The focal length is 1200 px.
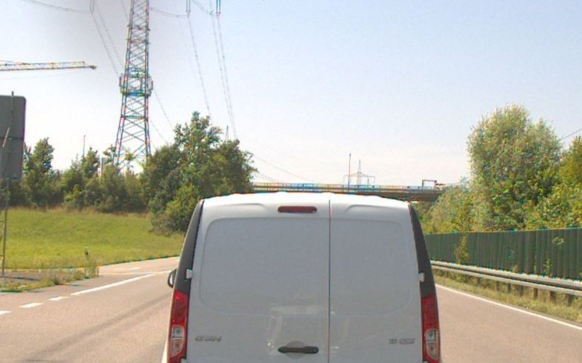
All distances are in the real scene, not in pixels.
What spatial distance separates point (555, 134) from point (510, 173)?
3.85m

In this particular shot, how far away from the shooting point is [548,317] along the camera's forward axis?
25229 millimetres

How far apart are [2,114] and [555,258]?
710 inches

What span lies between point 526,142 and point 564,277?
22937 mm

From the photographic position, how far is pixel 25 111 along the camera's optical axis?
38.3 meters

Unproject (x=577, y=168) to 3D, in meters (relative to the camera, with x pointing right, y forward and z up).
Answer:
(10.58, 44.11, 0.46)

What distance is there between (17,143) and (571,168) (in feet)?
65.1

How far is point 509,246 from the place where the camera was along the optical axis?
37569 mm

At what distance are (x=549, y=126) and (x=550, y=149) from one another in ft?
5.10

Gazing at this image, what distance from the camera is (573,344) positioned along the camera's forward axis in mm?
18607

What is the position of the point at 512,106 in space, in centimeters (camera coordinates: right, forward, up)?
(989, 5358, 318)

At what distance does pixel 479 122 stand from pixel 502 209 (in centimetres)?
483

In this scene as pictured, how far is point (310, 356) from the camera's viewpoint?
7004 millimetres

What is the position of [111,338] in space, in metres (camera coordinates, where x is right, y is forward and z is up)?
(-2.69, 18.02, -2.24)

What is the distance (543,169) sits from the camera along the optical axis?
5140 centimetres

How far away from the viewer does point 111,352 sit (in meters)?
15.6

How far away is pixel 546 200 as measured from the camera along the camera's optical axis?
4341 cm

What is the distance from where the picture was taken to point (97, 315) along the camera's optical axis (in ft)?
76.2
